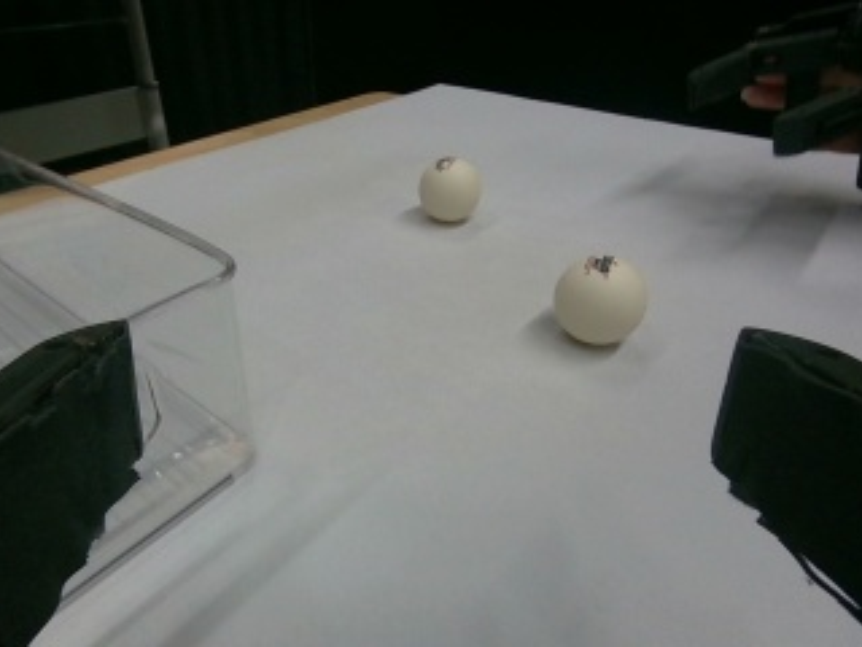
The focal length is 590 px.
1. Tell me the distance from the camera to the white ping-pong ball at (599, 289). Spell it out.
Twenty-five centimetres.
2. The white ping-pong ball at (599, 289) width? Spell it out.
Four centimetres.
